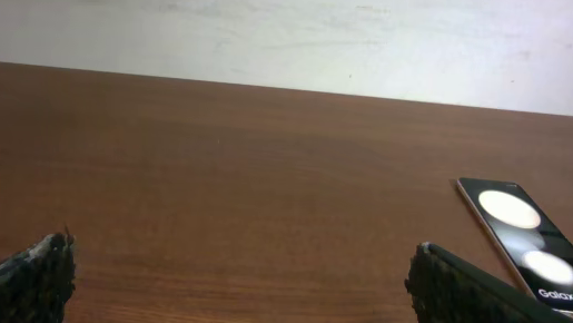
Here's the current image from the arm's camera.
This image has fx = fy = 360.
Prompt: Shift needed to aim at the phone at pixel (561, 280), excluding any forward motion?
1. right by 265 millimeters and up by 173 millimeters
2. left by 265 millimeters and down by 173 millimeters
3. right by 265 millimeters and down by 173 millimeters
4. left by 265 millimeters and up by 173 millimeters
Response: 3. right by 265 millimeters and down by 173 millimeters

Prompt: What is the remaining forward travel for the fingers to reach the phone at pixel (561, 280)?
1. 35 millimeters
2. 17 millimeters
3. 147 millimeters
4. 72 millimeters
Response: 3. 147 millimeters

